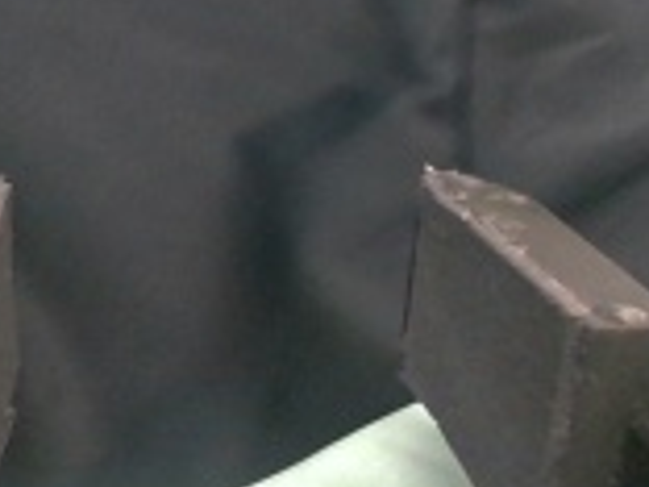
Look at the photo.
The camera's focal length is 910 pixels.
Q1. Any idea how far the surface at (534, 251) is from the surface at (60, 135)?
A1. The surface at (534, 251) and the surface at (60, 135) are 127mm apart.

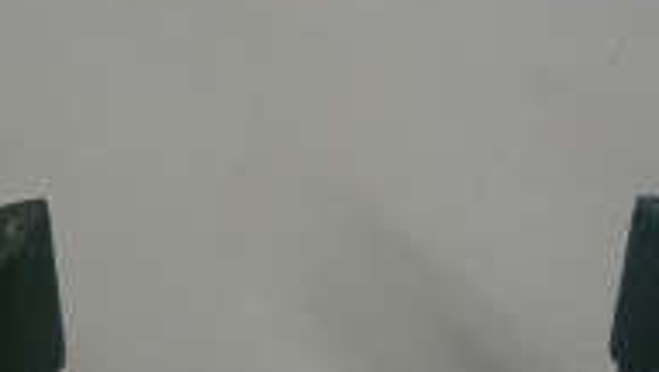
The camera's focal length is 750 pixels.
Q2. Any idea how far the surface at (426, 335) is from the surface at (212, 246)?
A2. The surface at (426, 335) and the surface at (212, 246) are 56mm apart.

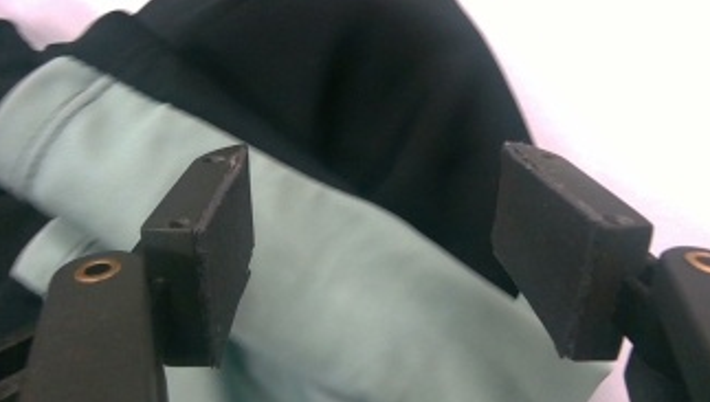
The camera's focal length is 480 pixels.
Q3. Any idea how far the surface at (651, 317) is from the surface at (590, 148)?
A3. The surface at (651, 317) and the surface at (590, 148) are 130mm apart.

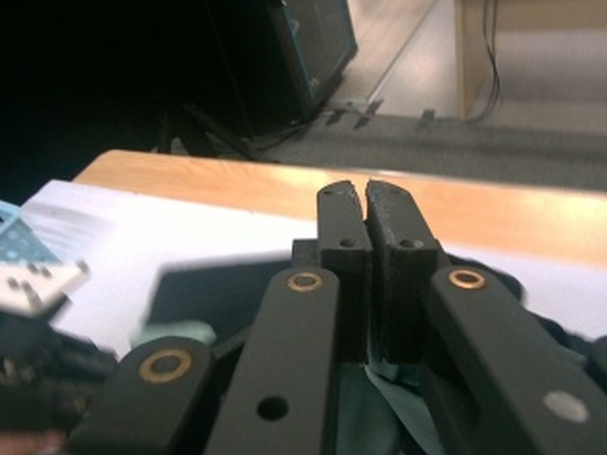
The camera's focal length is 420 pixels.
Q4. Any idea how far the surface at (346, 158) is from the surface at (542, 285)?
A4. The surface at (346, 158) and the surface at (542, 285) are 1377mm apart.

